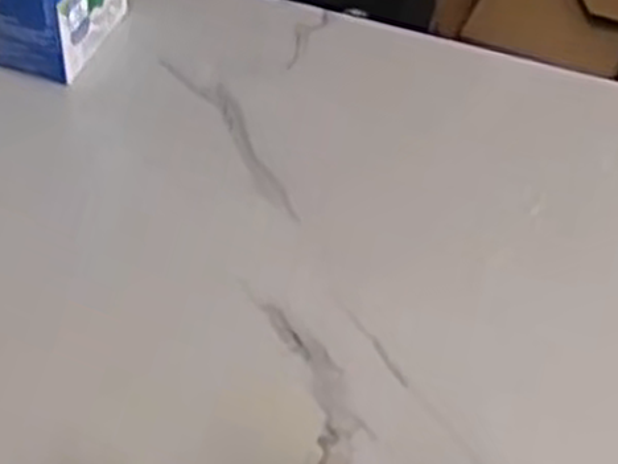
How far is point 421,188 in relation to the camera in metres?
0.623

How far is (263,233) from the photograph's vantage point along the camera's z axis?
1.949 feet

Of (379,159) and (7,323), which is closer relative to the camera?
(379,159)

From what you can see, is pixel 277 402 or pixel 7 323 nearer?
pixel 277 402

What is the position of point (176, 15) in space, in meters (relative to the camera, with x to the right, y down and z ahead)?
(-0.094, -0.154, 0.742)

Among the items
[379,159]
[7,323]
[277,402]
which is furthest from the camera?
[7,323]

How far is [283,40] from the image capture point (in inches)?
28.04

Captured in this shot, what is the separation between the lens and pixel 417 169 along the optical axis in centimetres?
63.0

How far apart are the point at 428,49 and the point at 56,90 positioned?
0.252m

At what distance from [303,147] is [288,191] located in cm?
3.7

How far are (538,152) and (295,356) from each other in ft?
0.680

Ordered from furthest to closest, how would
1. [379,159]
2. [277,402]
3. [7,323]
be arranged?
[7,323]
[379,159]
[277,402]

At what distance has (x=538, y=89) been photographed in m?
0.673

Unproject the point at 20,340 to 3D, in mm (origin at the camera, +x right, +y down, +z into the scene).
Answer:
(-200, 75, 727)

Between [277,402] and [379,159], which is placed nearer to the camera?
[277,402]

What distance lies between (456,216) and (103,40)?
0.263m

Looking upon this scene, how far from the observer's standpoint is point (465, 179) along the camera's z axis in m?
0.632

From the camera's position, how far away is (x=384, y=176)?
62.6 centimetres

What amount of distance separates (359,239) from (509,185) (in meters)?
0.100

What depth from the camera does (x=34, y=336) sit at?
0.730 metres

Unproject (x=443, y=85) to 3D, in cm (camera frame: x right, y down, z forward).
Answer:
(8.3, -9.2, 67.1)

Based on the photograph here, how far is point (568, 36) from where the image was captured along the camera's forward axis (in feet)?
5.698

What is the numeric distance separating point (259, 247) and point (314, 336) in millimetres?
62
